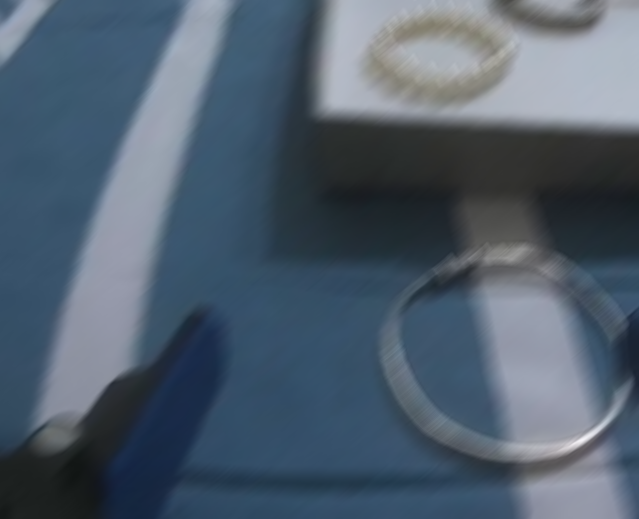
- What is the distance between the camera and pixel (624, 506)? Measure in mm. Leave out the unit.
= 127
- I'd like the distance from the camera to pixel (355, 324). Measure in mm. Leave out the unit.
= 171
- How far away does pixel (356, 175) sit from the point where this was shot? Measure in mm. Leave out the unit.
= 197
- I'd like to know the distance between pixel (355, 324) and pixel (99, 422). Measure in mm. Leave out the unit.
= 98
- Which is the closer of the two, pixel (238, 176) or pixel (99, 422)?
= pixel (99, 422)
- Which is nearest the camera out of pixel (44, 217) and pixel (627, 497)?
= pixel (627, 497)
